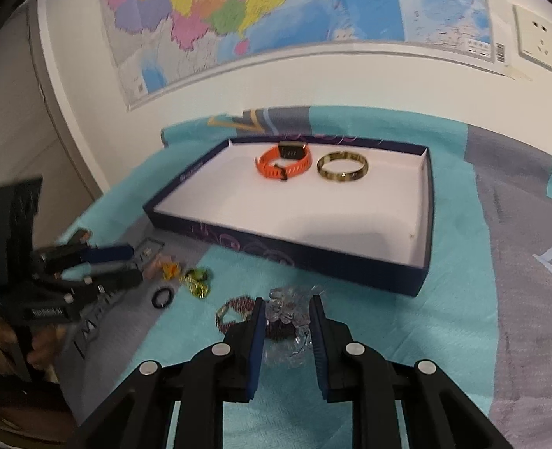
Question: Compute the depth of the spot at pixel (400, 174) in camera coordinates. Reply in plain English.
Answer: Estimated at 247 millimeters.

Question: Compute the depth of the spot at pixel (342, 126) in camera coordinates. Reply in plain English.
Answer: Estimated at 351 millimeters.

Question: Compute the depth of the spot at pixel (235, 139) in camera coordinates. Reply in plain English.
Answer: Estimated at 368 millimeters.

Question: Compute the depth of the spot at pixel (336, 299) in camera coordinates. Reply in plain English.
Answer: Estimated at 156 millimeters.

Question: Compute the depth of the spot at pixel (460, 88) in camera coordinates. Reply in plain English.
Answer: Estimated at 223 millimeters.

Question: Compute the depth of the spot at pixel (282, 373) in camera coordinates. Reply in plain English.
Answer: Estimated at 125 millimeters.

